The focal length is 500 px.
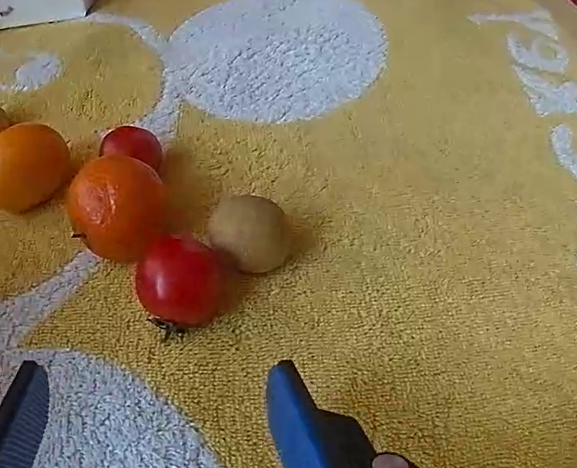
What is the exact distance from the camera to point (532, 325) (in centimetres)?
16.4

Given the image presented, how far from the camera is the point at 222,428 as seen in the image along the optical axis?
14.3cm

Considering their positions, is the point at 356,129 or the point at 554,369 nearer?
the point at 554,369

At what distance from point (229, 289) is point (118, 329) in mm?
42

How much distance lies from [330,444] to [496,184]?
0.157 meters

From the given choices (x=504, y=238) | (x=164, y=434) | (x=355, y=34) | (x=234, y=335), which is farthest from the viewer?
(x=355, y=34)

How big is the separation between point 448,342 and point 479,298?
23 mm

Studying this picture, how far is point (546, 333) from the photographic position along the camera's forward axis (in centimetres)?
16.1

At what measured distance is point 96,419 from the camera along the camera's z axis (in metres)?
0.143

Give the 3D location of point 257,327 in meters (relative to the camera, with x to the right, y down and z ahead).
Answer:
(-0.010, 0.032, 0.166)

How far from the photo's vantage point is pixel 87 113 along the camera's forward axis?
0.801 ft

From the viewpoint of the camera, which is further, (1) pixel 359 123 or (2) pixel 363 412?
(1) pixel 359 123

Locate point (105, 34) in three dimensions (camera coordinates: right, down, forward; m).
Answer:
(-0.116, -0.136, 0.296)

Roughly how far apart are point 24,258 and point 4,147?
0.165 feet

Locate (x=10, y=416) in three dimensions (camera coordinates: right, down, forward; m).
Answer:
(-0.054, 0.037, 0.083)

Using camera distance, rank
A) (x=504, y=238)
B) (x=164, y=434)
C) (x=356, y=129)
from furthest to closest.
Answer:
(x=356, y=129) → (x=504, y=238) → (x=164, y=434)

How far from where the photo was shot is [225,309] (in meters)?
0.170

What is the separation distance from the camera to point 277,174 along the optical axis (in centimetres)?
21.1

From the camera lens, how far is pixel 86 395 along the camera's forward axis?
5.82 inches

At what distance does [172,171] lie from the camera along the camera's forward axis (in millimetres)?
214

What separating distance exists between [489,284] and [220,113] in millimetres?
149

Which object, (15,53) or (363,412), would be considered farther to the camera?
(15,53)

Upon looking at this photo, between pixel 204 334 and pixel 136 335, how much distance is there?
24 millimetres
